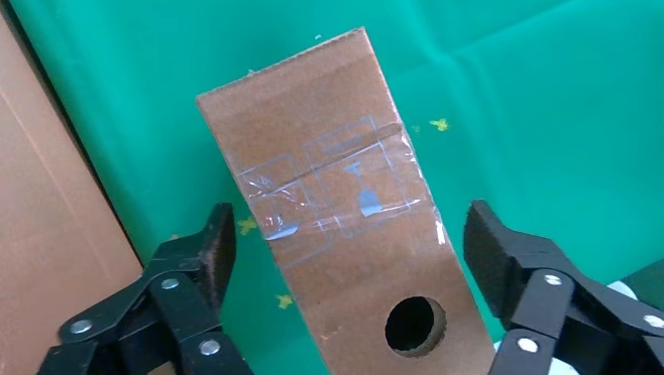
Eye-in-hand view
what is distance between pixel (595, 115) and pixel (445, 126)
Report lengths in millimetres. The actual distance between pixel (595, 115) and pixel (445, 126) is close to 136 mm.
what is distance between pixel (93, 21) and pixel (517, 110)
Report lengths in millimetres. The actual distance between pixel (93, 21) and pixel (517, 110) is close to 335 mm.
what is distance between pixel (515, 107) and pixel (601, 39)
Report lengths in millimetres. The actual distance between pixel (515, 107) and pixel (601, 39) is close to 94 mm.
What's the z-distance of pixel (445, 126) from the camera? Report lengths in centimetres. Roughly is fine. Pixel (445, 126) is at a depth of 36 cm.
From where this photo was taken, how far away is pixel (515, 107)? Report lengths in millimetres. The range from the camera to pixel (515, 107) is 369 mm.
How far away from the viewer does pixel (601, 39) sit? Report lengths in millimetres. Looking through the camera, pixel (601, 39) is about 374 mm away.
